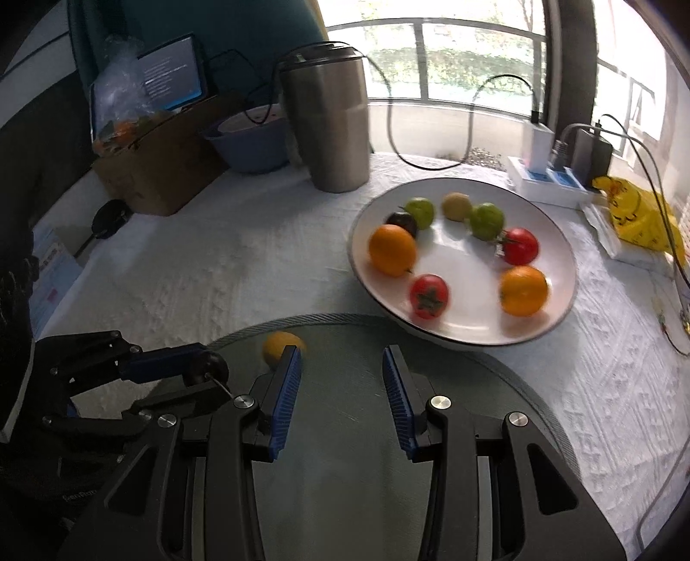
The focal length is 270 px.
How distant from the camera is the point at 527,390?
0.393 feet

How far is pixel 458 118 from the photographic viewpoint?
4.256 ft

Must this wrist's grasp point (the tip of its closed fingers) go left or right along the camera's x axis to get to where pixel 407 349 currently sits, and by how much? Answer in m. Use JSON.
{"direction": "right", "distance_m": 0.039}

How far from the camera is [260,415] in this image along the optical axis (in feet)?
0.238

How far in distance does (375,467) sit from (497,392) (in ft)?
0.260

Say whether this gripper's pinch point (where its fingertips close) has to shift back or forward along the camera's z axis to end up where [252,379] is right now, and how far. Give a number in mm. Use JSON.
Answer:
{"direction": "forward", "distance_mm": 26}

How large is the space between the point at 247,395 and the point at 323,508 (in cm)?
8.3

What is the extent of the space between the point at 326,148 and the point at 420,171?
0.412 feet

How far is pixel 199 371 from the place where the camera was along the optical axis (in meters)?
0.128

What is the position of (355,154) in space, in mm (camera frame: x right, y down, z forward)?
(15, -138, 260)

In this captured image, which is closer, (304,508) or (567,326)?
(304,508)

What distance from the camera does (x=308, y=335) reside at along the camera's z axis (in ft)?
0.568

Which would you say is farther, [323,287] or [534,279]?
[323,287]

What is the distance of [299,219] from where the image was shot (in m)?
0.265

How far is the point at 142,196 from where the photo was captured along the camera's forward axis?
312 mm

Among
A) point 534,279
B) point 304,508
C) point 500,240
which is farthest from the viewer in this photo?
point 500,240

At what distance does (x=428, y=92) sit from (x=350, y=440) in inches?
71.47

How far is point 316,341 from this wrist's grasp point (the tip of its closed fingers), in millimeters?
43

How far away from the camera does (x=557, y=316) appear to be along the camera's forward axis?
0.387ft

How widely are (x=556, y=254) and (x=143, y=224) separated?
52.3 cm

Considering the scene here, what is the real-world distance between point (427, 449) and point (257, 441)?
0.049 metres

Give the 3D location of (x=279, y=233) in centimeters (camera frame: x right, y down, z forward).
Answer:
(-6.1, -4.9, 25.4)

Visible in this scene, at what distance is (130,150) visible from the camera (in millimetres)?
231

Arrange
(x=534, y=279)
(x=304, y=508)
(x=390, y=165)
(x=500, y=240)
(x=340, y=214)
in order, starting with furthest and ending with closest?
(x=390, y=165) → (x=340, y=214) → (x=500, y=240) → (x=534, y=279) → (x=304, y=508)

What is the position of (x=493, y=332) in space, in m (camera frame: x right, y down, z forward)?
(0.094, 0.030, 0.144)

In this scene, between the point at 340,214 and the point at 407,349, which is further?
the point at 340,214

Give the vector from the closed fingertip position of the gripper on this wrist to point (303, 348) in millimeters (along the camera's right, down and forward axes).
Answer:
(-24, 2, 27)
